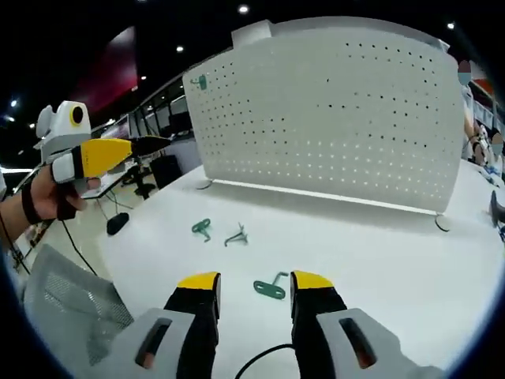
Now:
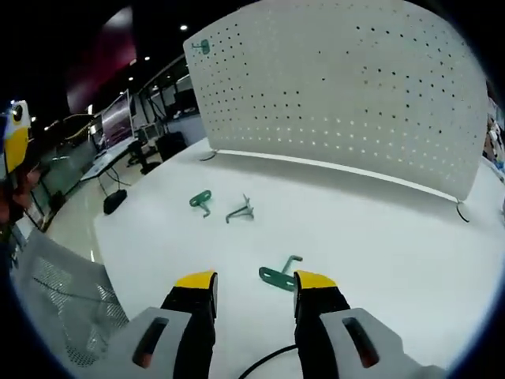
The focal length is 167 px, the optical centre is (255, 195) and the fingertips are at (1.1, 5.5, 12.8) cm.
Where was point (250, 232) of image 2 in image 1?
[245, 254]
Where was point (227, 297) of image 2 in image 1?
[227, 306]
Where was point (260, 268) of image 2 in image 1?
[254, 282]
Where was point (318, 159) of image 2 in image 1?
[306, 189]
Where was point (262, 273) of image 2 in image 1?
[256, 286]
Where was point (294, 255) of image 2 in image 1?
[282, 272]
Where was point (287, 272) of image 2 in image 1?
[277, 283]
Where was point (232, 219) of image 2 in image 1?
[229, 243]
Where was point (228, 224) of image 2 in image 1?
[226, 248]
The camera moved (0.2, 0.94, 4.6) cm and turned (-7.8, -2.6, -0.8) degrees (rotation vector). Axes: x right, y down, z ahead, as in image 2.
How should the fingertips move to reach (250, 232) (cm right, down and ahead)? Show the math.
In image 1: (245, 254)
Lens distortion: small
Corrected for the turn = (245, 254) rotated by (7.8, 2.6, 0.8) degrees = (252, 229)
Parallax in y = 229 - 232 = -3 px, too small to triangulate
Depth by eye ≈ 22.5 cm
Right of the camera = (x - centre x) * depth / focal length = (250 - 255) * 22.5 / 167 = -0.7 cm
Down from the camera = (y - centre y) * depth / focal length = (232 - 195) * 22.5 / 167 = 5.0 cm
Offset = (right, down, depth) - fingertips = (-0.7, 5.0, 22.5) - (1.1, 5.5, 12.8) = (-1.8, -0.5, 9.7) cm
Between the fingers? no
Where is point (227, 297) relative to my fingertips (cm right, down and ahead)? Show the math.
In image 1: (227, 306)
Lens distortion: too large to triangulate
Depth by eye ≈ 15.3 cm
Right of the camera ≈ -2.9 cm
Down from the camera ≈ 10.9 cm
Offset = (right, down, depth) - fingertips = (-2.9, 10.9, 15.3) - (1.1, 5.5, 12.8) = (-4.0, 5.4, 2.5) cm
Between the fingers? no
